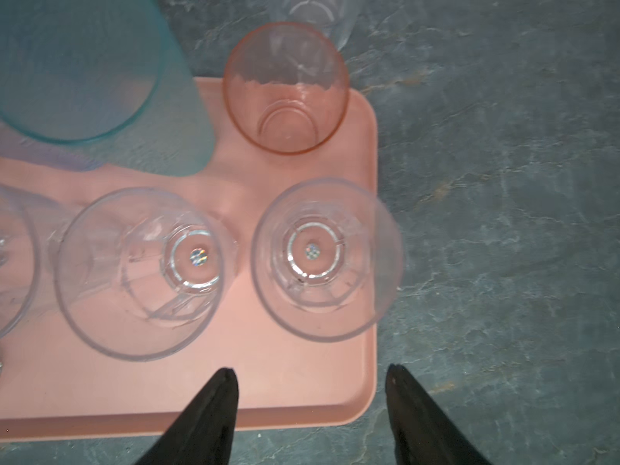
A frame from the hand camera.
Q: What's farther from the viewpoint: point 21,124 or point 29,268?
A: Point 29,268
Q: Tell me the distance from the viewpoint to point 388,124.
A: Roughly 23.9 cm
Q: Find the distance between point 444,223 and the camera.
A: Roughly 24.2 cm
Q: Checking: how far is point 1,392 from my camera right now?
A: Roughly 21.1 cm
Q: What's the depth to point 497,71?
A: Roughly 24.7 cm
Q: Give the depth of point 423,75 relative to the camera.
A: Roughly 24.2 cm
